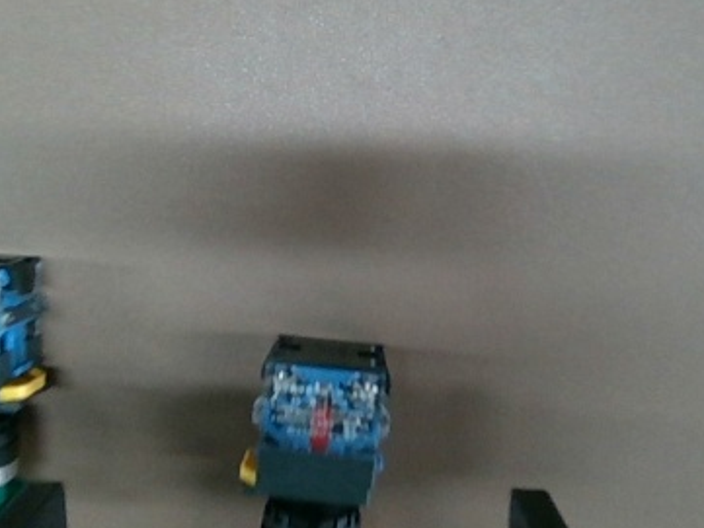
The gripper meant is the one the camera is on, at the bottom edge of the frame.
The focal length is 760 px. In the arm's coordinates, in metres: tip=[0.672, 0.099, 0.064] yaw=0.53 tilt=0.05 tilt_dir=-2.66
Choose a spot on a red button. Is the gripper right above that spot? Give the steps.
Red button: at (314, 488)
Where the gripper would land: (308, 441)
Gap right in the picture ≈ 0.001 m
Gap up in the picture ≈ -0.014 m
Picture right, in the arm's axes = (cos(yaw), sin(yaw)) = (cos(0.53), sin(0.53)) = (0.863, 0.506)
Picture up, in the arm's axes = (-sin(yaw), cos(yaw)) = (-0.506, 0.863)
Move = gap right × picture right + gap up × picture up = 0.001 × (0.863, 0.506) + (-0.014) × (-0.506, 0.863) = (0.008, -0.012) m
New position = tip + move = (0.672, 0.099) + (0.008, -0.012) = (0.680, 0.087) m
Length of the move = √(0.008² + (-0.012)²) = 0.014 m
Lined up (within 0.02 m)? 0.014 < 0.02, so yes
